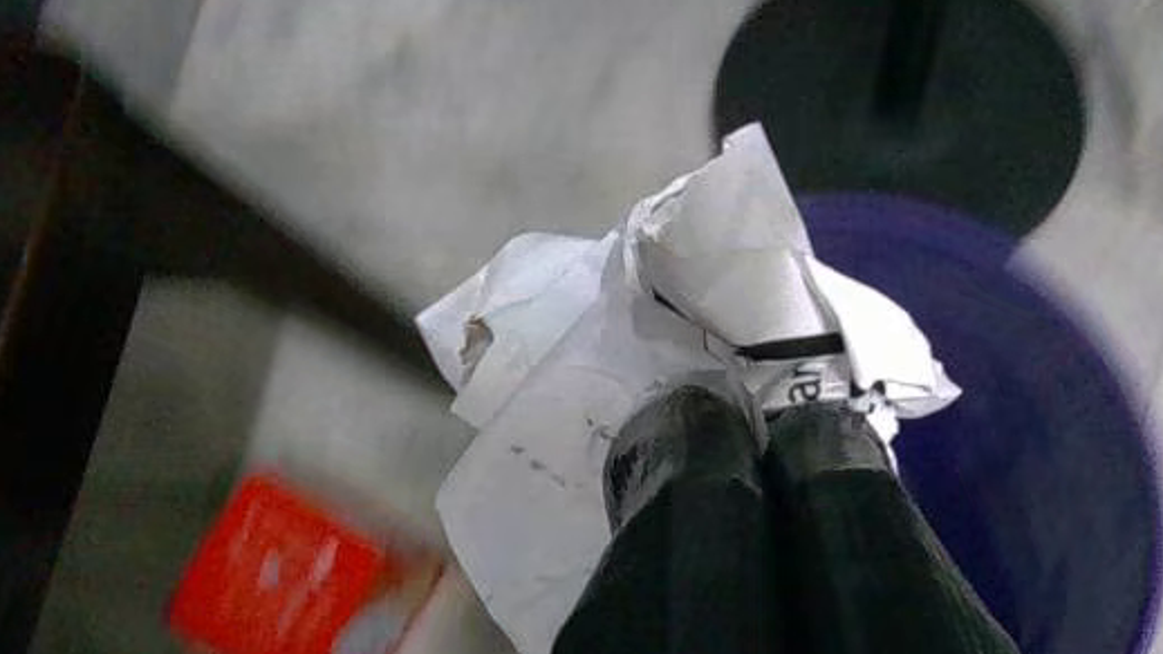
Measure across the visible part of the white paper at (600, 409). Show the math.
Real size ≈ 5.3 cm
Endpoints: (442, 517), (818, 262)
Apparent size = √((818 − 442)² + (517 − 262)²) = 454 px
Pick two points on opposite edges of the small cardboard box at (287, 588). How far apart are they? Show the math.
Real size ≈ 15.2 cm
Endpoints: (199, 544), (398, 643)
Apparent size = √((398 − 199)² + (643 − 544)²) = 222 px
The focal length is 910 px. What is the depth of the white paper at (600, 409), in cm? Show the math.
Depth = focal length × real size / apparent size = 910 × 5.3 / 454 = 10.6 cm
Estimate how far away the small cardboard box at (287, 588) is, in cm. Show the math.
Depth = focal length × real size / apparent size = 910 × 15.2 / 222 = 62.3 cm
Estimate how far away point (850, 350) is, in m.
0.097
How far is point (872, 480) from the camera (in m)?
0.072
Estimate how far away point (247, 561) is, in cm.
59.1
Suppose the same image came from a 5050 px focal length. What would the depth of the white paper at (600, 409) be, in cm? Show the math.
Depth = focal length × real size / apparent size = 5050 × 5.3 / 454 = 59.0 cm
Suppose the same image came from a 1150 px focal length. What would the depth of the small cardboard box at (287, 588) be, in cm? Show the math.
Depth = focal length × real size / apparent size = 1150 × 15.2 / 222 = 78.7 cm
